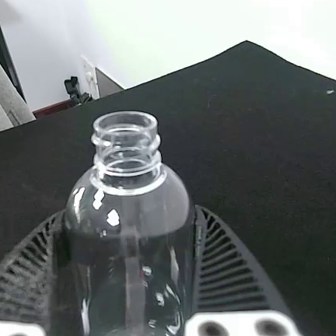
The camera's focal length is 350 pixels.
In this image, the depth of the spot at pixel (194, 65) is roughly 50 centimeters.
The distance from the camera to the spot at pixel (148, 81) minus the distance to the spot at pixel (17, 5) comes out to -72 centimeters.
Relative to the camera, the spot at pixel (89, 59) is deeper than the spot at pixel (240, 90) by 74 centimeters.
